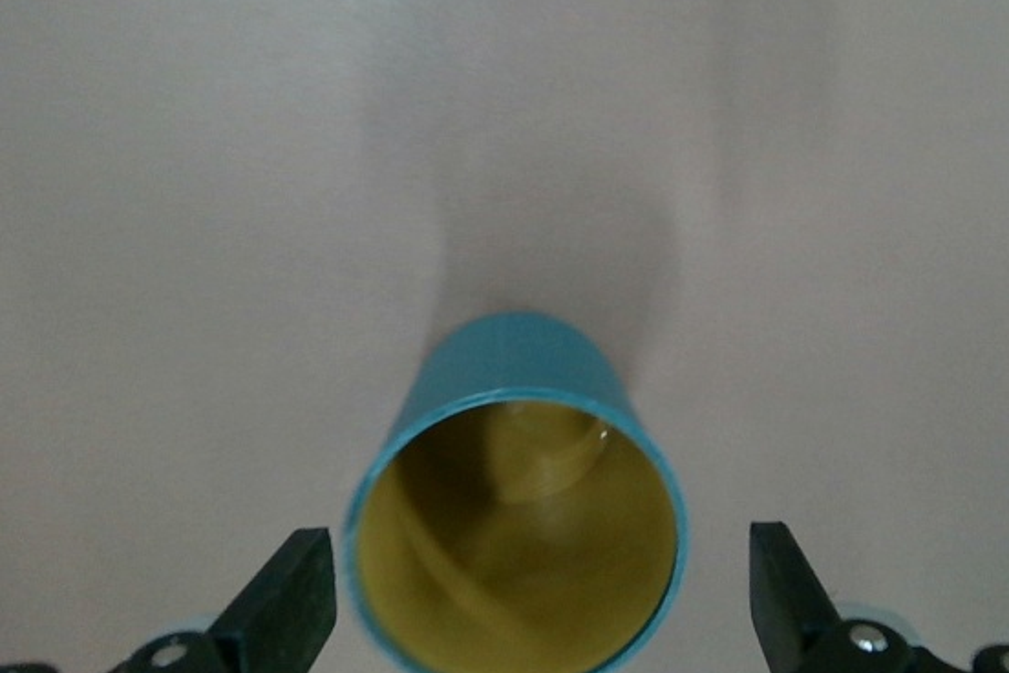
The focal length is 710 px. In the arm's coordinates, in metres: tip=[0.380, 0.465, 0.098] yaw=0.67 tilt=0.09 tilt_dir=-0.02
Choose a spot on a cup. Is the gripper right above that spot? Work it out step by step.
Cup: pixel (518, 518)
Spot straight below the gripper: (537, 398)
Error right in the picture ≈ -0.009 m
Error up in the picture ≈ -0.042 m
Picture right, in the arm's axes = (cos(yaw), sin(yaw)) = (cos(0.67), sin(0.67)) = (0.784, 0.621)
Picture up, in the arm's axes = (-sin(yaw), cos(yaw)) = (-0.621, 0.784)
Move = error right * picture right + error up * picture up = -0.009 * (0.784, 0.621) + (-0.042) * (-0.621, 0.784) = (0.019, -0.039) m
New position = tip + move = (0.380, 0.465) + (0.019, -0.039) = (0.399, 0.426) m
Distance to move = sqrt(0.019^2 + (-0.039)^2) = 0.043 m
Lined up (within 0.02 m)? 0.043 >= 0.02, so no
